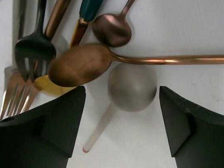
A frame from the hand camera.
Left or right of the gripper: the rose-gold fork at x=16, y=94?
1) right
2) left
2) left
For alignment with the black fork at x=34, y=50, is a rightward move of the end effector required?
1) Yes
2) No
2) No
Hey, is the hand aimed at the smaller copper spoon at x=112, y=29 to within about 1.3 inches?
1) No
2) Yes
1) No
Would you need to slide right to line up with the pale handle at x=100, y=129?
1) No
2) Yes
1) No
